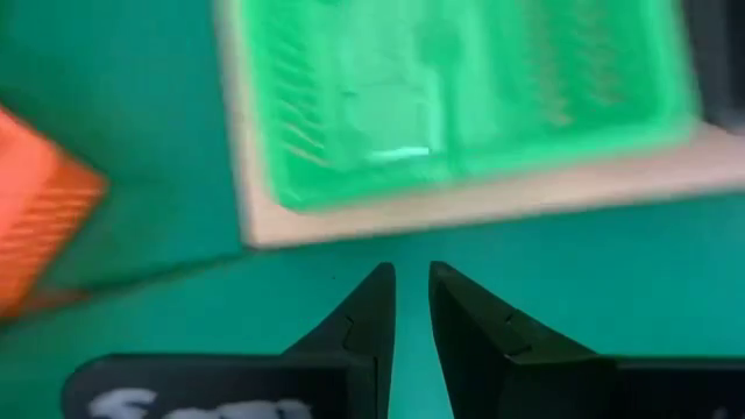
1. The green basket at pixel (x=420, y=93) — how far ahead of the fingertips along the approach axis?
approx. 69 mm
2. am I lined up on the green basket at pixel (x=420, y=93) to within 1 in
no
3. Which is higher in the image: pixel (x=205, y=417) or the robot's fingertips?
the robot's fingertips
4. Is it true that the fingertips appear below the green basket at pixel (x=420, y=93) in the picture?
yes
